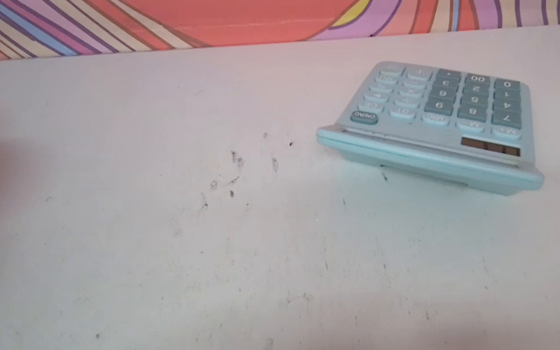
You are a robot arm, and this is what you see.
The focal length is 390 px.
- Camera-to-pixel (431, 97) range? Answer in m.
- 0.264 m
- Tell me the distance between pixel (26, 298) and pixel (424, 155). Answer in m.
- 0.218 m
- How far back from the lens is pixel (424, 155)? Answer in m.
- 0.206 m
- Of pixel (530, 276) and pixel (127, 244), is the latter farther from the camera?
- Yes
